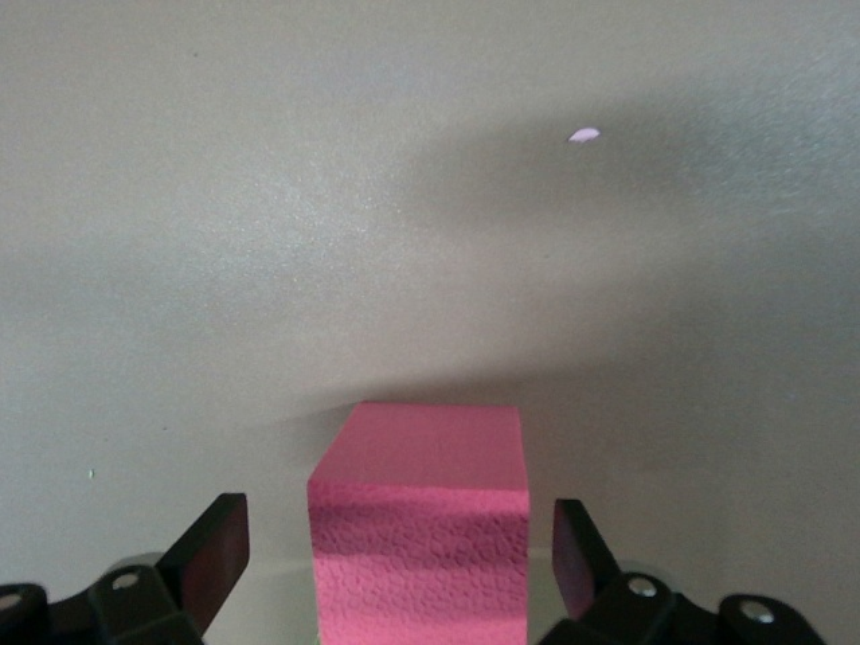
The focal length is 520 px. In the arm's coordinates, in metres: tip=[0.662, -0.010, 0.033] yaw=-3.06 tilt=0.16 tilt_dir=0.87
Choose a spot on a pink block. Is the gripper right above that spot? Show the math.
Pink block: pixel (419, 487)
Spot straight below the gripper: (401, 525)
Offset right in the picture ≈ 0.009 m
Offset up in the picture ≈ 0.025 m
Picture right, in the arm's axes = (cos(yaw), sin(yaw)) = (cos(-3.06), sin(-3.06)) = (-0.997, -0.082)
Picture up, in the arm's axes = (-sin(yaw), cos(yaw)) = (0.082, -0.997)
Move = offset right * picture right + offset up * picture up = 0.009 * (-0.997, -0.082) + 0.025 * (0.082, -0.997) = (-0.007, -0.026) m
Target = tip + move = (0.662, -0.010) + (-0.007, -0.026) = (0.655, -0.036) m
Distance to move = sqrt((-0.007)^2 + (-0.026)^2) = 0.027 m
Lined up (within 0.02 m)? 0.027 >= 0.02, so no
